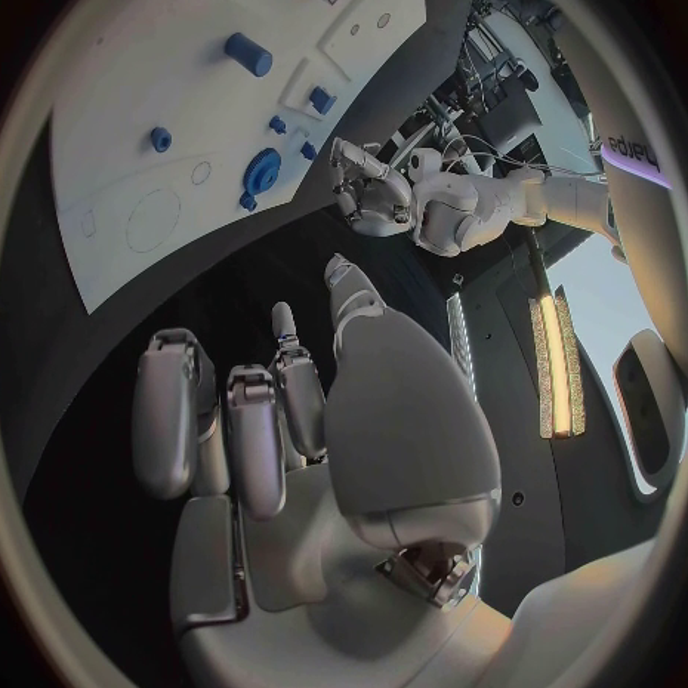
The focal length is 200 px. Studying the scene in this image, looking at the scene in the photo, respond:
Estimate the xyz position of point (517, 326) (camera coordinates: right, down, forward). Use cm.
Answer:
(167.5, -14.0, 150.7)

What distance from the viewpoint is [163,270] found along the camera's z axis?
193mm

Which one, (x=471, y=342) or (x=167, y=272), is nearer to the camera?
(x=167, y=272)

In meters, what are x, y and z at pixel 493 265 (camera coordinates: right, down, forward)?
(2.083, -0.875, 2.253)

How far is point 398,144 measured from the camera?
1238 millimetres

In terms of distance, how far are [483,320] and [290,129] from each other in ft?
7.835

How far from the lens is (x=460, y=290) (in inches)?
100.55

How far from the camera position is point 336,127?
0.288 metres

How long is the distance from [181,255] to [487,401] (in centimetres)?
192.8

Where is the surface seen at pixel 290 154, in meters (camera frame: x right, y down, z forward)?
(-0.082, -0.239, 0.254)

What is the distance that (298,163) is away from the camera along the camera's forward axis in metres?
0.291

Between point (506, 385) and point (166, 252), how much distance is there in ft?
6.496

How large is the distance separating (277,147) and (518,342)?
6.783 feet

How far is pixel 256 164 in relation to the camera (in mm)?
199

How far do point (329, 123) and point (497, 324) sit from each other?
2.195 m

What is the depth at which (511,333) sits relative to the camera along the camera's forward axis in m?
1.531

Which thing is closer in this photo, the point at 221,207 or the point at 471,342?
the point at 221,207

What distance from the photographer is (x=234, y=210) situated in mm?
247

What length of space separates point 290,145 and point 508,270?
9.188 ft

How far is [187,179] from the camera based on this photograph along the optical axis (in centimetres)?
13.4
